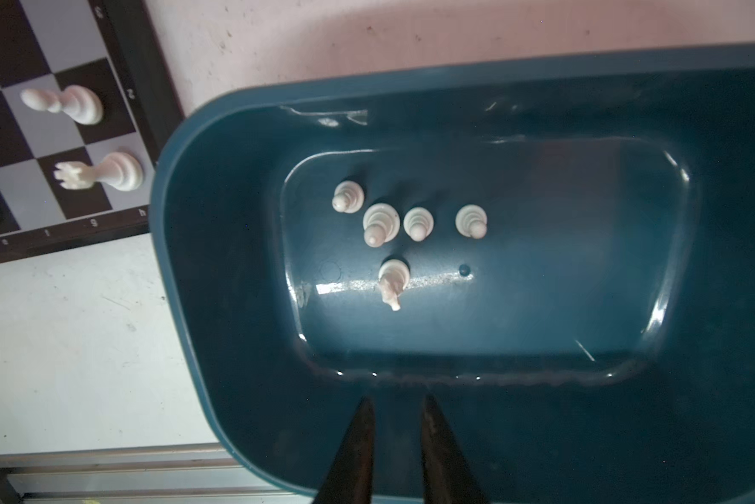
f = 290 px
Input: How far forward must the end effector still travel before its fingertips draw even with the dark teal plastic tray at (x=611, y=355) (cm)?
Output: About 6.1 cm.
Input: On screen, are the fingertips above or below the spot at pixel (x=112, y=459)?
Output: Above.
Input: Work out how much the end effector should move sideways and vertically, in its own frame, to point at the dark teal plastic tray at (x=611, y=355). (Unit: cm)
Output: Right: 13.1 cm and down: 4.2 cm.
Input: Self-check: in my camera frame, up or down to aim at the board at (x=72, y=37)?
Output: Up.
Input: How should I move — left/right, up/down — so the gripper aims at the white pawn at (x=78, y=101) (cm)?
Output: Left: 14.5 cm and up: 8.4 cm.
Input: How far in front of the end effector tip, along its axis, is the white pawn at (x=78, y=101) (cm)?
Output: About 8.8 cm.
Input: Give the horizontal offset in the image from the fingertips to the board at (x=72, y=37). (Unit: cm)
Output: Left: 14.7 cm.
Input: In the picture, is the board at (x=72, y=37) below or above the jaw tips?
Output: Above.
